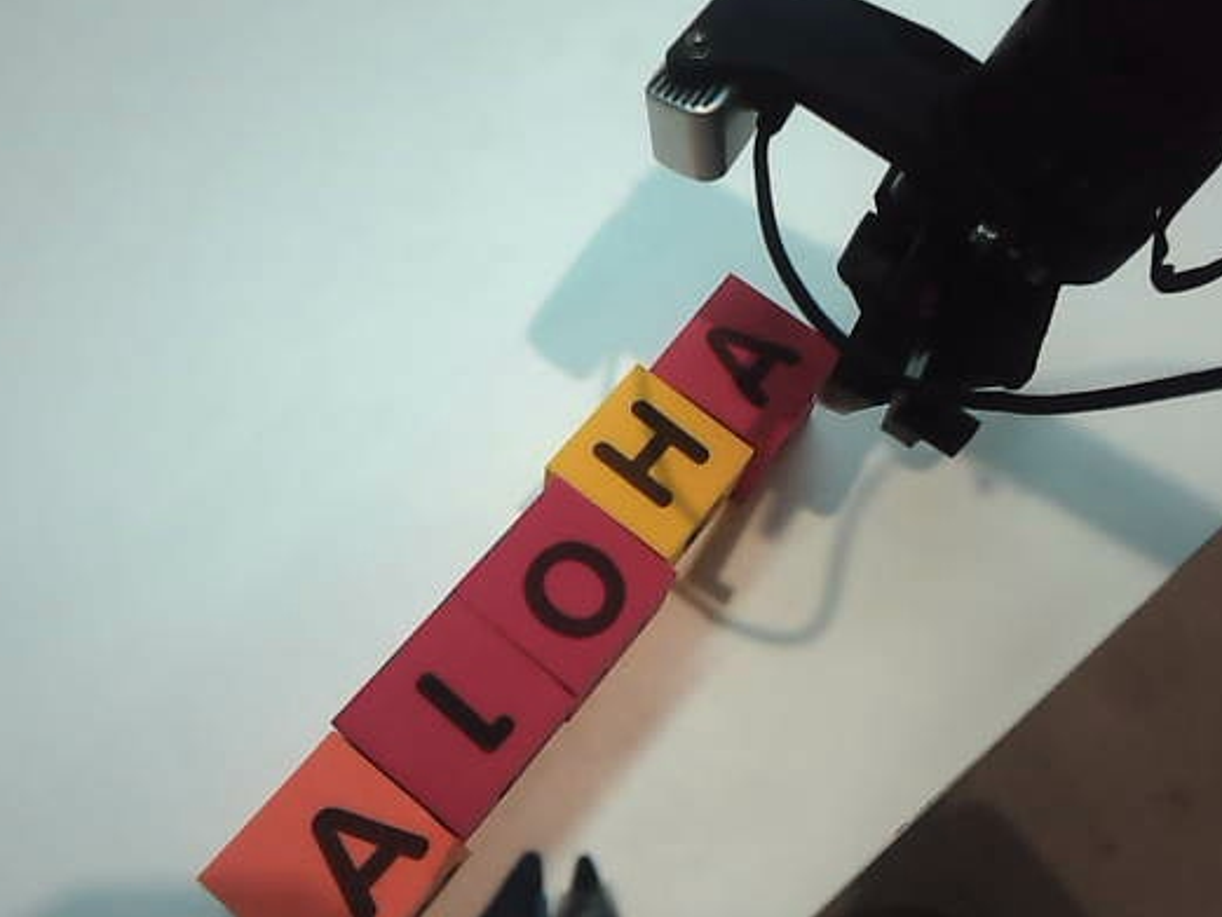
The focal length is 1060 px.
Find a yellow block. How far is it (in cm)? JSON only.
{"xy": [650, 458], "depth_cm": 35.2}
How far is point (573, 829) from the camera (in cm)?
35.3
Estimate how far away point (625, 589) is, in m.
0.33
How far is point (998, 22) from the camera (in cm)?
52.0
